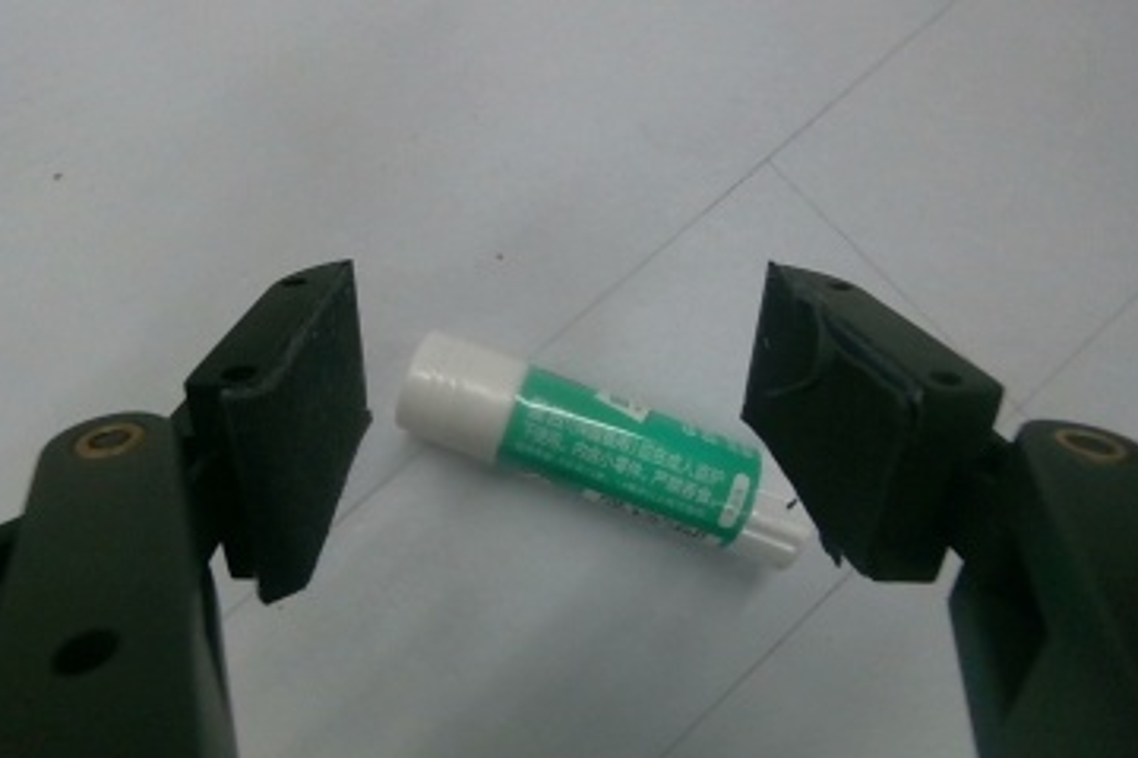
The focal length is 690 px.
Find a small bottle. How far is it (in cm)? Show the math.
Pixel: (542, 424)
Opposite edges: (410, 375), (781, 510)
Span in pixels = sqrt((781 - 410)^2 + (510 - 375)^2) = 395 px
True span ≈ 8.6 cm
Depth = focal length * true span / span in pixels = 690 * 8.6 / 395 = 15.0 cm
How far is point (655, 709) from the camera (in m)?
0.160
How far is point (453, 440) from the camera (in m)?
0.156
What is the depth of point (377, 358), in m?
0.179
